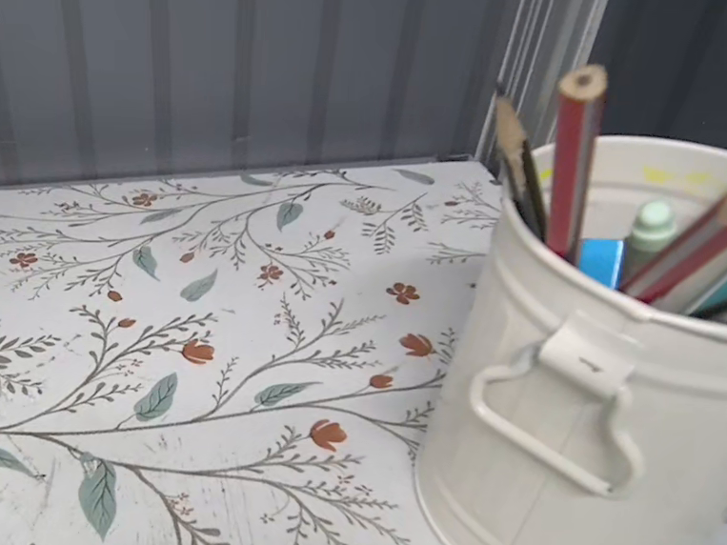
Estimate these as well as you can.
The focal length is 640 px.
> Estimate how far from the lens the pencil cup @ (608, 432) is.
183 millimetres
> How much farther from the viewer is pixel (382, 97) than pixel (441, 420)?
265 millimetres
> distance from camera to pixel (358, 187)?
452 millimetres
